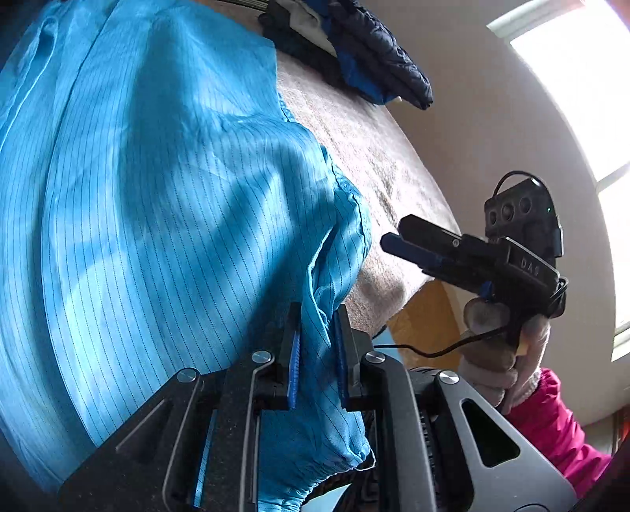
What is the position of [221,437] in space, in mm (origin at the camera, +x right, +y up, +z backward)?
(-23, -46, -43)

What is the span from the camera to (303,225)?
15.1 cm

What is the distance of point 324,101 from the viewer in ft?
1.01

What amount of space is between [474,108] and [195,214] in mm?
1127

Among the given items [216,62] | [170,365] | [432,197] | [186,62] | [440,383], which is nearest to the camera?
[440,383]

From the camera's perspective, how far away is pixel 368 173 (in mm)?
300

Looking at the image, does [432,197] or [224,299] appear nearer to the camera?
[224,299]

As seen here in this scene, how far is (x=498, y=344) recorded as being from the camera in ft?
0.48

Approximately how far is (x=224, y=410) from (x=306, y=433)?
0.07 m

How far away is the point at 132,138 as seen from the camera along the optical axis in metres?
0.11

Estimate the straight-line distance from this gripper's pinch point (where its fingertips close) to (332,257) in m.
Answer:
0.03

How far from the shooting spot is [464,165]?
85.5 centimetres

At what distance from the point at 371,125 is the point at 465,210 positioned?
755mm

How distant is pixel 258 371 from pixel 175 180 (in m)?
0.11

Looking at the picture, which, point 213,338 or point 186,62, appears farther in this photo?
point 186,62

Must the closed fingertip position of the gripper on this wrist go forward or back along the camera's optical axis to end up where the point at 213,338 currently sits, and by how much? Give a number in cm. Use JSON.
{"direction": "back", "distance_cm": 2.6}

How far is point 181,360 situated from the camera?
93 millimetres

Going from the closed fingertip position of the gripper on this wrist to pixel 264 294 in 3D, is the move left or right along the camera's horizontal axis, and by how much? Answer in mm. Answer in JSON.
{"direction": "left", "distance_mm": 27}

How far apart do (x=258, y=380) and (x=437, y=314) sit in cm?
111.7

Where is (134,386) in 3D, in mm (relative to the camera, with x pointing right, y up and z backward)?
(-84, -63, -74)

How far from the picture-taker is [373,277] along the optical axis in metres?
0.22

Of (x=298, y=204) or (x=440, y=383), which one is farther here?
(x=298, y=204)

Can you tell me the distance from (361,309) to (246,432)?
0.16 meters

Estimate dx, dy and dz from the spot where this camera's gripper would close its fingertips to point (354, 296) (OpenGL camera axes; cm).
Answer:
(3.2, -0.4, -6.4)

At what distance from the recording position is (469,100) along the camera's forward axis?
73.9 centimetres

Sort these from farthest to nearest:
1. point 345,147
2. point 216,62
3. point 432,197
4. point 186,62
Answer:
point 432,197
point 345,147
point 216,62
point 186,62

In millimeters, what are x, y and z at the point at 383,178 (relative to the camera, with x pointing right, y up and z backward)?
(93, 99, -319)
